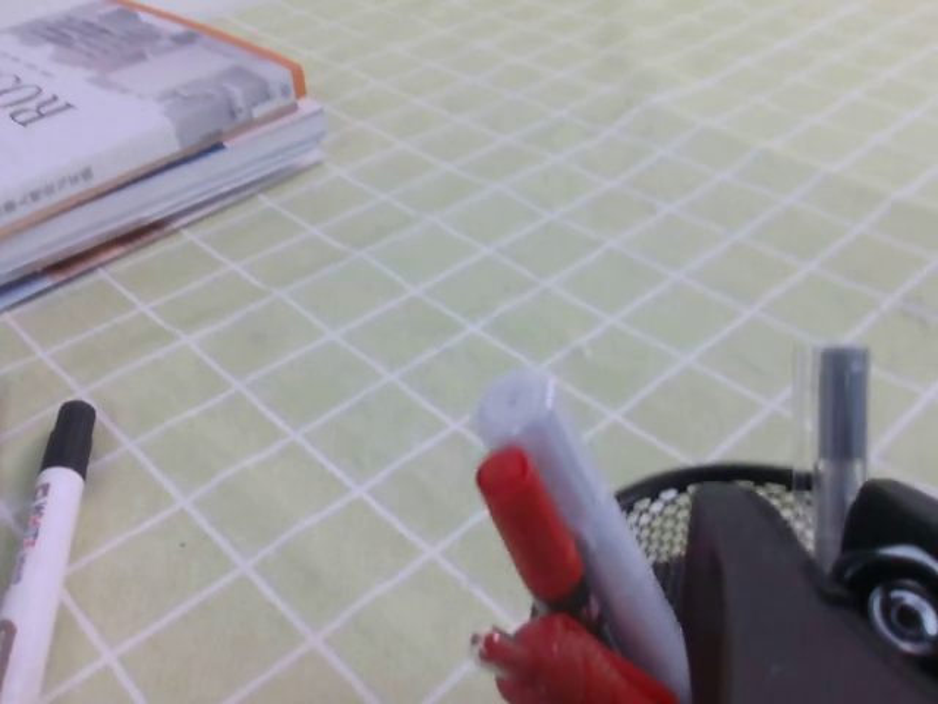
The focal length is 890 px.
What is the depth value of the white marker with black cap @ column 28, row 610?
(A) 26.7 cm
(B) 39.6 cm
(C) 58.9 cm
(A)

